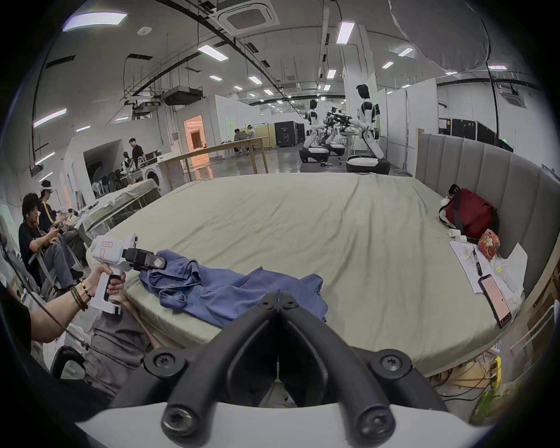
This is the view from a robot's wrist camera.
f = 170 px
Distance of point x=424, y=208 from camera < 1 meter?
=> Yep.
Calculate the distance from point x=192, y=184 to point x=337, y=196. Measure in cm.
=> 119.0 centimeters.
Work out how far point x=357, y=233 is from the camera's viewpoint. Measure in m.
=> 0.456 meters.
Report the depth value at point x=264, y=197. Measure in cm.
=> 79.4 centimeters.
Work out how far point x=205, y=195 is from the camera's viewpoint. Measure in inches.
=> 37.4 inches.
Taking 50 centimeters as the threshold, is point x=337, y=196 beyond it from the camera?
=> Yep.
